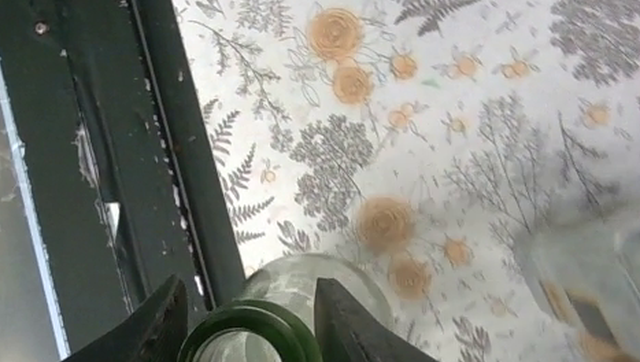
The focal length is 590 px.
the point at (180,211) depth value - 0.452 metres.
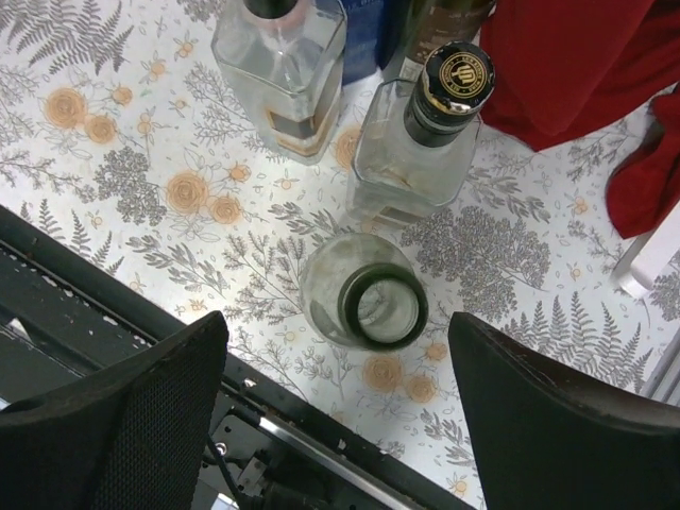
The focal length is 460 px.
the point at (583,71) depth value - 0.259 metres.
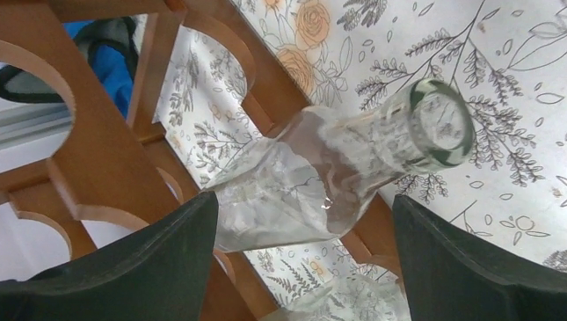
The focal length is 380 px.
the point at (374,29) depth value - 0.201 metres.
